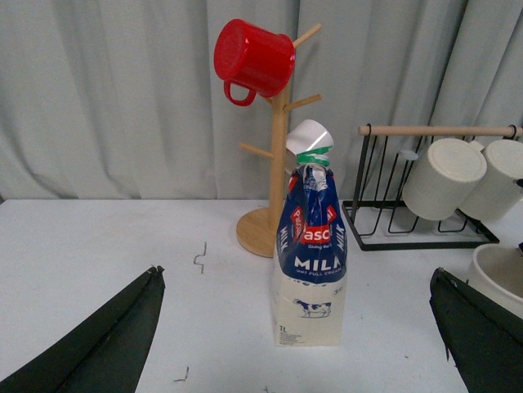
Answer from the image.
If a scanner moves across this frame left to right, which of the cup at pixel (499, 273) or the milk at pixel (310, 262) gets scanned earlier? the milk
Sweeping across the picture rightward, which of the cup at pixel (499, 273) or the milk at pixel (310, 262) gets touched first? the milk
